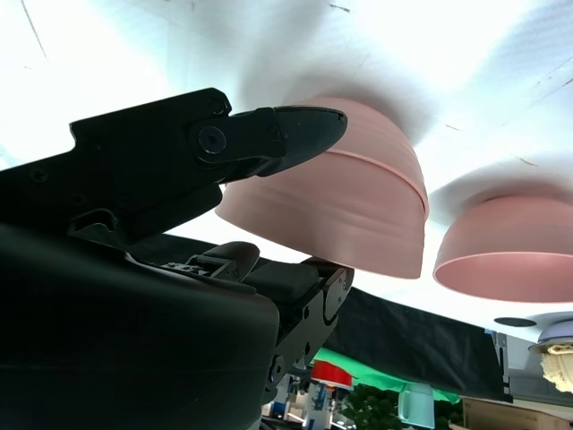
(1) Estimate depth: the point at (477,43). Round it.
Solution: 16 cm.
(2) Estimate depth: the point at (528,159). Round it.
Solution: 23 cm.
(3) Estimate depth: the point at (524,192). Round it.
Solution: 26 cm.
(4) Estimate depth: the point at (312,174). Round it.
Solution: 15 cm.
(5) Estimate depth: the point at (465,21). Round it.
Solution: 16 cm.
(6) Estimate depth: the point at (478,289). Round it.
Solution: 30 cm.
